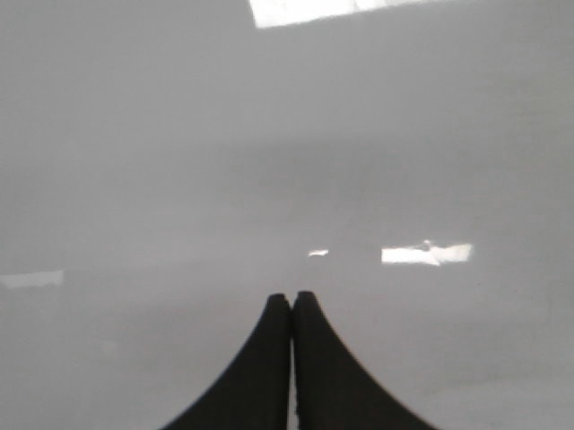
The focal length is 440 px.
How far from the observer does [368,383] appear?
0.07m

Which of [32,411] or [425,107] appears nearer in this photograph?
[425,107]

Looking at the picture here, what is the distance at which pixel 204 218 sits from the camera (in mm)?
199

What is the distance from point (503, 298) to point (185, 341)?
14.0 centimetres

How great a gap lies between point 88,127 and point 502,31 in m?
0.19

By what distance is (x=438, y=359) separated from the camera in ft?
0.61

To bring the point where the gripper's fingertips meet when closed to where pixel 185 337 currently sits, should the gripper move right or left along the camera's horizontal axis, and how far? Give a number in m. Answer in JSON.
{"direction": "left", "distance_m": 0.049}

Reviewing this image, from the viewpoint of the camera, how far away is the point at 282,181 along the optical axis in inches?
7.59

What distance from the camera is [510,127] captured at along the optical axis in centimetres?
17.8

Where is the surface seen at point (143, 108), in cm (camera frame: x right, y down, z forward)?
(-6.8, -4.5, 20.3)

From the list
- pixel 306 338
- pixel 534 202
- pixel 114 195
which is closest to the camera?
pixel 306 338

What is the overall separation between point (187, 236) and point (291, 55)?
93mm

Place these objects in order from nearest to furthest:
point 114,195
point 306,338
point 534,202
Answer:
point 306,338
point 534,202
point 114,195

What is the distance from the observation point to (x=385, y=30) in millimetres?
185

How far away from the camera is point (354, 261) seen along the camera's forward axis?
0.621 ft

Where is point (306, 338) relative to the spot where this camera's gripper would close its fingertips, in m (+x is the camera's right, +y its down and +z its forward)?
(0.002, -0.005, -0.029)

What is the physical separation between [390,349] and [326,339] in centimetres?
11.4

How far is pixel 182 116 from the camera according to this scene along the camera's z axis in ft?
0.66

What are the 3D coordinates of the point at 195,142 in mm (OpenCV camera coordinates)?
(-43, -29, 199)

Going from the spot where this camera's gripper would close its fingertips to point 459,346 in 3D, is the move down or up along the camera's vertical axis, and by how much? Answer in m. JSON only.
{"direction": "down", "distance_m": 0.027}

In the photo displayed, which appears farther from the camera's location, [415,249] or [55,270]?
[55,270]

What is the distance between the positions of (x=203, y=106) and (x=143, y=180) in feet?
0.15

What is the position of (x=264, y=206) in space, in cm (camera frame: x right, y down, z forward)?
(-1.2, 0.0, 19.4)

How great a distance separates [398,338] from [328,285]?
37 millimetres

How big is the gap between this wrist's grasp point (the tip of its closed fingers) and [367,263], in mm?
79

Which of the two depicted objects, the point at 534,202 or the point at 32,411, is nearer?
the point at 534,202

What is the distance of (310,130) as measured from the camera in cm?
19.1
